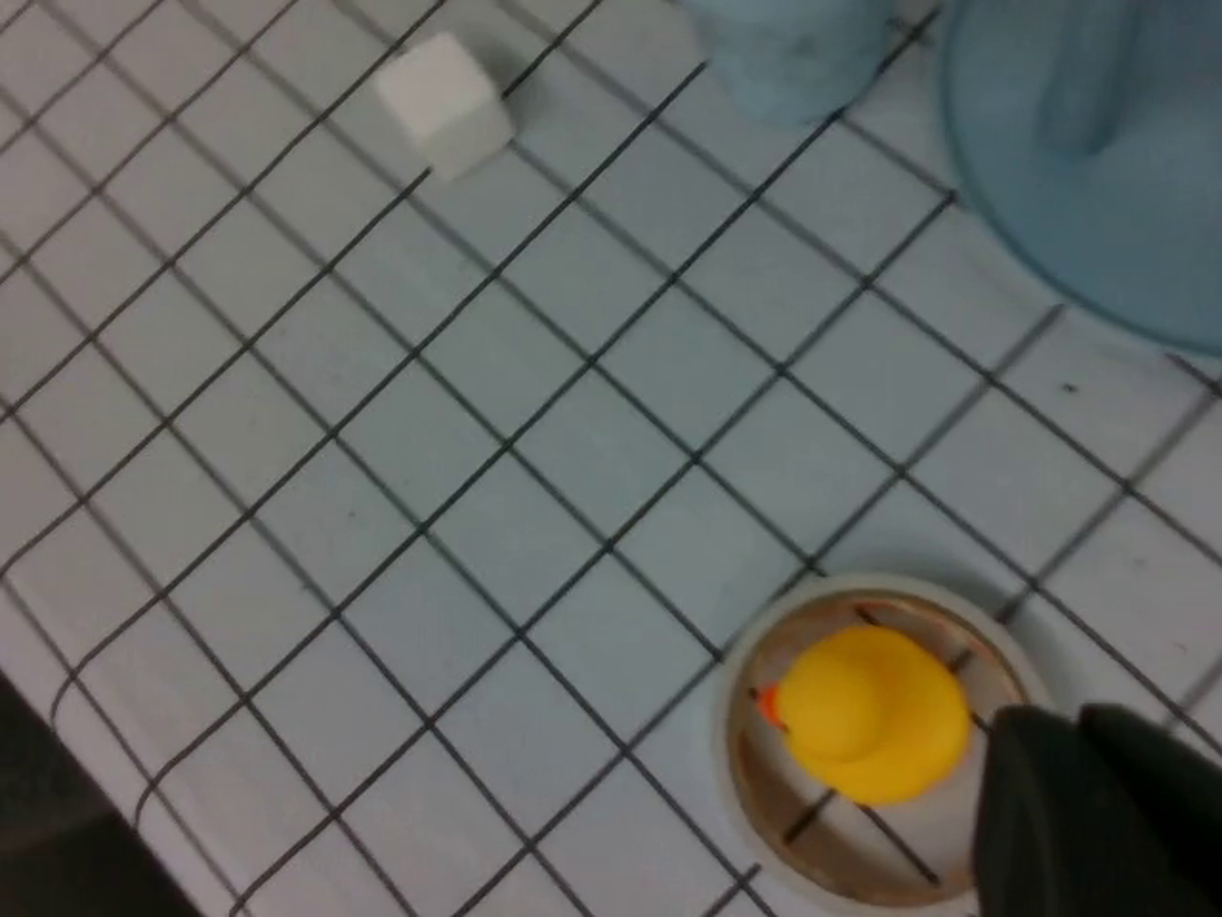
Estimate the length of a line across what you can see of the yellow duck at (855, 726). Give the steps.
Physical size ≈ 5.1 cm
Opposite edges: (801, 766), (944, 663)
Apparent size = √((944 - 801)² + (766 - 663)²) = 176 px
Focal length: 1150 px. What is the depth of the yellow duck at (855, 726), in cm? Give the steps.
Distance from the camera = focal length · physical size / apparent size = 1150 · 5.1 / 176 = 33.3 cm
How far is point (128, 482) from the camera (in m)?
0.415
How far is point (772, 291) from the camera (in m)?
0.379
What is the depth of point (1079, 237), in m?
0.360
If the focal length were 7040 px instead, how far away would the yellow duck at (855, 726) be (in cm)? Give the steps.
Distance from the camera = focal length · physical size / apparent size = 7040 · 5.1 / 176 = 204.0 cm
